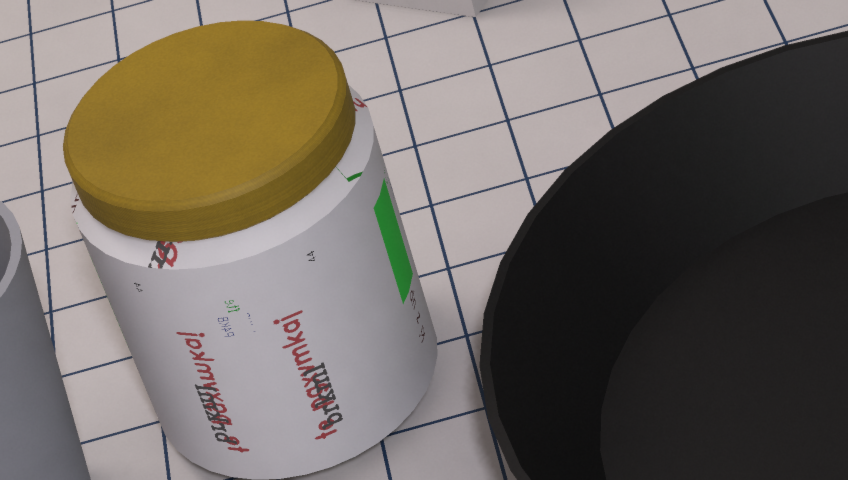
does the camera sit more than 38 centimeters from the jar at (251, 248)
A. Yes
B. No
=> A
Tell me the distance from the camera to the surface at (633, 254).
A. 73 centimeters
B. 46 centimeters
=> A
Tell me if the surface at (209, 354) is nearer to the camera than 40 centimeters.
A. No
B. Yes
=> A
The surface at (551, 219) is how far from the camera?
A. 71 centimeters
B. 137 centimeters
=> A
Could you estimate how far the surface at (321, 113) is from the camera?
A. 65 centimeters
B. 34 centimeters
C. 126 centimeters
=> A
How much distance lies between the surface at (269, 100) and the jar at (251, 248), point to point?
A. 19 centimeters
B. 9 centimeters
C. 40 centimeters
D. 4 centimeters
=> D
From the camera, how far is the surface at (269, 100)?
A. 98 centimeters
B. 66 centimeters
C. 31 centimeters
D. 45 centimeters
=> B
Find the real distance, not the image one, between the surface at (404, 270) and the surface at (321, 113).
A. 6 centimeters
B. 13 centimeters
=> A
